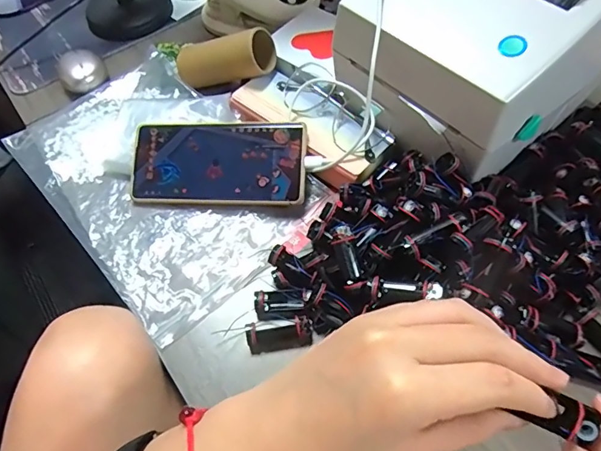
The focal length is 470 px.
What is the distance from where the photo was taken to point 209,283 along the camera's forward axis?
387 mm

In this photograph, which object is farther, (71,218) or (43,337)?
(71,218)

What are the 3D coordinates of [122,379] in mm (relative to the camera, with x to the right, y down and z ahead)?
(-120, 103, 309)

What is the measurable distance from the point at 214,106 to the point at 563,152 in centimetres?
31.4

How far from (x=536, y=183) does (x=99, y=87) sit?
1.487ft

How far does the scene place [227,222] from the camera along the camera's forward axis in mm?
416

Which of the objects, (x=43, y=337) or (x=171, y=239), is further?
(x=171, y=239)

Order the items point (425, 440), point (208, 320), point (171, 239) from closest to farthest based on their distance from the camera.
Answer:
point (425, 440), point (208, 320), point (171, 239)

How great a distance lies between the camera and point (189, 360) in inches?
14.06

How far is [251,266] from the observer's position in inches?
15.40

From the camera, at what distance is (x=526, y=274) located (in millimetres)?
349

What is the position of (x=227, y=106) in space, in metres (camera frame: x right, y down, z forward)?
(-0.072, -0.117, 0.457)

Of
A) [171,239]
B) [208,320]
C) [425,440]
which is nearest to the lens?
[425,440]

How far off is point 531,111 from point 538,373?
8.49 inches

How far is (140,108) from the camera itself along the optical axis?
1.513 ft

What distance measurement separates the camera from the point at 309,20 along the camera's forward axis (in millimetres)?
502

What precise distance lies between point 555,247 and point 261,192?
0.773ft

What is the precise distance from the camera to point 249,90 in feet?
1.531

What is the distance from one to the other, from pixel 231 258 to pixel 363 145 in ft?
0.496

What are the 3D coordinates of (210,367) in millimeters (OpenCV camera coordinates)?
(-70, 110, 359)

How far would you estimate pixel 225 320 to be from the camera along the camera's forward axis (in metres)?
0.372

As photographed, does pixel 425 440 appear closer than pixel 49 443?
Yes

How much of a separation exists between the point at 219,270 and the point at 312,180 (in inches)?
4.82
